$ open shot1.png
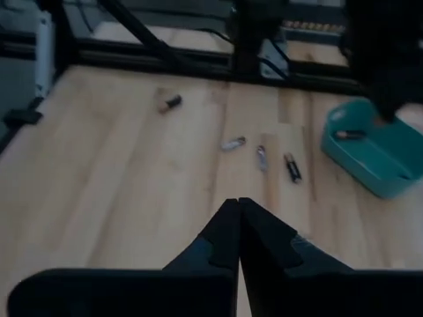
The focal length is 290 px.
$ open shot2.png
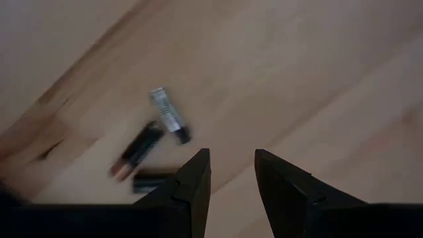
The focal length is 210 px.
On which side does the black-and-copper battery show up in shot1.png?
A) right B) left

A

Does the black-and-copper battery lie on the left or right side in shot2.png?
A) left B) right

A

